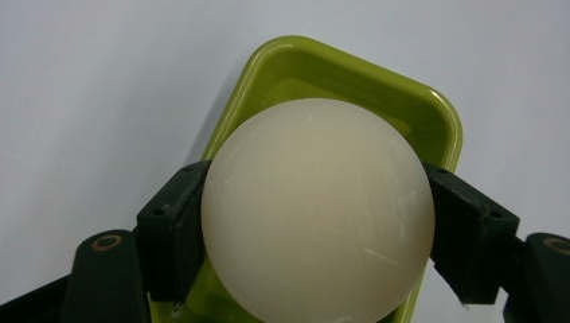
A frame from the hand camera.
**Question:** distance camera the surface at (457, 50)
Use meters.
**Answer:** About 0.166 metres from the camera.

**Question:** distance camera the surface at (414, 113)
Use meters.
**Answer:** About 0.126 metres from the camera.

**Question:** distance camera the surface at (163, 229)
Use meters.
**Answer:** About 0.065 metres from the camera.

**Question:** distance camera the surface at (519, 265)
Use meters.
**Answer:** About 0.064 metres from the camera.

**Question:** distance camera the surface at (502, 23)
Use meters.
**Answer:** About 0.171 metres from the camera.

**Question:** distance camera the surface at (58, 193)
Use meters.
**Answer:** About 0.136 metres from the camera.

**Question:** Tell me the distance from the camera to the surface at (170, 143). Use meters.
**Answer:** Depth: 0.144 metres.

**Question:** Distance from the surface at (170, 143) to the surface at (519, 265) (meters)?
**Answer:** Somewhere around 0.139 metres.

